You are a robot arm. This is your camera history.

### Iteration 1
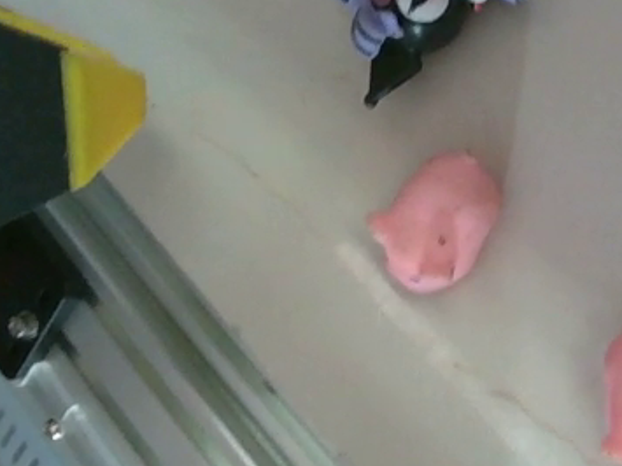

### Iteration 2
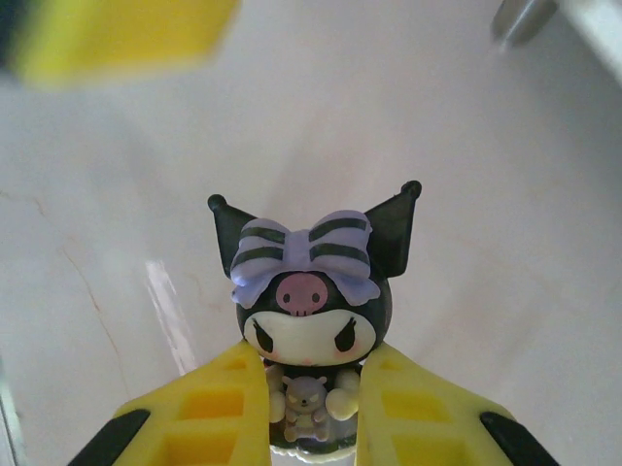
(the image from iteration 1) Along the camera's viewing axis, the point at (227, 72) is 274 millimetres out.
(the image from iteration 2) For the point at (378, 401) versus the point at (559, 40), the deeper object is the point at (559, 40).
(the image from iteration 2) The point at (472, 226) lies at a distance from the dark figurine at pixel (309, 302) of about 126 millimetres.
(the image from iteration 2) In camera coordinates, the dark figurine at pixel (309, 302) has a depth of 79 millimetres.
